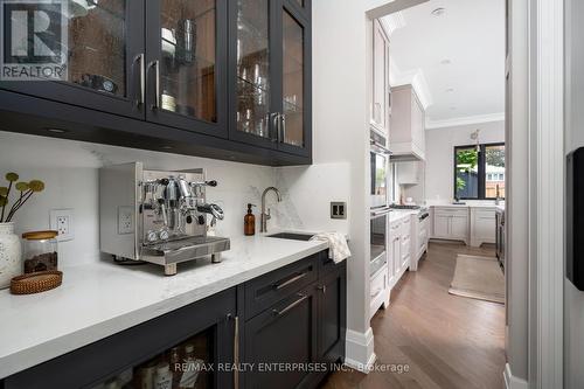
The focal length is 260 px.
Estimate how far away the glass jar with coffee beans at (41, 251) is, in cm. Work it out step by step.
Endpoints: (39, 230), (39, 272)
Physical size ≈ 13.5 cm
Size in the image = 272 - 230 = 42 px
Depth = focal length × physical size / size in the image = 260 × 13.5 / 42 = 83.6 cm
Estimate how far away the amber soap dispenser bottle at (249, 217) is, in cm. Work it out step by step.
Endpoints: (249, 203), (249, 236)
Physical size ≈ 22.5 cm
Size in the image = 236 - 203 = 33 px
Depth = focal length × physical size / size in the image = 260 × 22.5 / 33 = 177.3 cm
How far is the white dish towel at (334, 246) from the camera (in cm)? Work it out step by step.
Endpoints: (320, 232), (347, 258)
Physical size ≈ 22.5 cm
Size in the image = √((347 - 320)² + (258 - 232)²) = 37 px
Depth = focal length × physical size / size in the image = 260 × 22.5 / 37 = 158.1 cm
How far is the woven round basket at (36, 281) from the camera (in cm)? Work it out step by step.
Endpoints: (9, 286), (62, 279)
Physical size ≈ 15.3 cm
Size in the image = √((62 - 9)² + (286 - 279)²) = 53 px
Depth = focal length × physical size / size in the image = 260 × 15.3 / 53 = 75.1 cm
